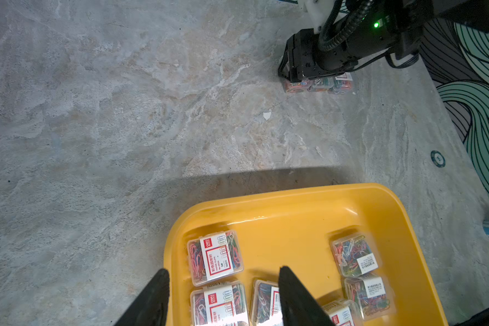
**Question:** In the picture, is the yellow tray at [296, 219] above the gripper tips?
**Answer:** yep

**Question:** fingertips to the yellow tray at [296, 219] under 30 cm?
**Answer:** yep

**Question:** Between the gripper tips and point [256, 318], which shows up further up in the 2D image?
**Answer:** the gripper tips

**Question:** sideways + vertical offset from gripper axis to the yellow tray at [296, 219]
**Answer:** 11.9 cm right; 11.9 cm down

